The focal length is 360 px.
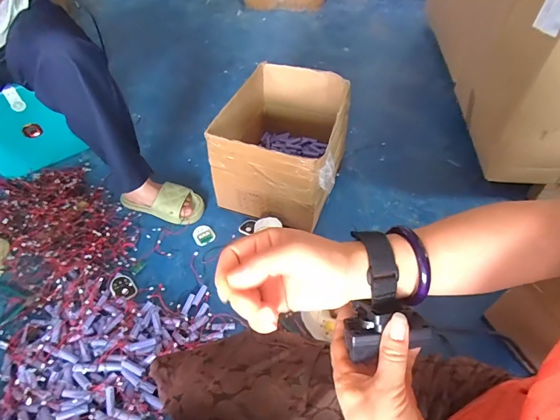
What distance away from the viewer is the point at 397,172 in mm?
1102

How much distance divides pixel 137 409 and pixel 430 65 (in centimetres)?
146.9

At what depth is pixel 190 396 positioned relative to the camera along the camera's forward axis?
39.9cm

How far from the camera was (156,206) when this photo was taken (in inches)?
37.77

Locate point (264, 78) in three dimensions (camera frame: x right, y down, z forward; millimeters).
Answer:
(-45, -377, 1027)

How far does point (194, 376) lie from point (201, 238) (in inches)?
21.58

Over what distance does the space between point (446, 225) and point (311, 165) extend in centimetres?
44.8

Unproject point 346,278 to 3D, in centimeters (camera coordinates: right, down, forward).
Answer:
(5.3, 5.5, 28.5)

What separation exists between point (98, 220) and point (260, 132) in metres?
0.541

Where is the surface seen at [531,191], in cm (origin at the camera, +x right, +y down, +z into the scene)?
(72.2, -5.2, 102.9)

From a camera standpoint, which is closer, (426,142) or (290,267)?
(290,267)

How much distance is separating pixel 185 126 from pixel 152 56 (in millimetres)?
436

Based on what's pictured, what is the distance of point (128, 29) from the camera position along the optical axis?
1562 mm

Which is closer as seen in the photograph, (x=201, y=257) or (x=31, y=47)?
(x=31, y=47)

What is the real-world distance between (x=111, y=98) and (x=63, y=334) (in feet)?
1.634

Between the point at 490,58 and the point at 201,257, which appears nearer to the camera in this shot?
the point at 201,257

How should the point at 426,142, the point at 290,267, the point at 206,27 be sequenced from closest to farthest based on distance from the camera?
the point at 290,267, the point at 426,142, the point at 206,27

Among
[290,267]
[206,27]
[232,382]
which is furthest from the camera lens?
[206,27]

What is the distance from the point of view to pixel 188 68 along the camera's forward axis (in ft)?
4.646

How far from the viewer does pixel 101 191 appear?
3.427 ft

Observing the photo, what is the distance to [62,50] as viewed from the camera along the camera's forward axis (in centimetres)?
63.8

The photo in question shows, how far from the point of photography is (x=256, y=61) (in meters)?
1.482

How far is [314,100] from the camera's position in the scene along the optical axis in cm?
104.0
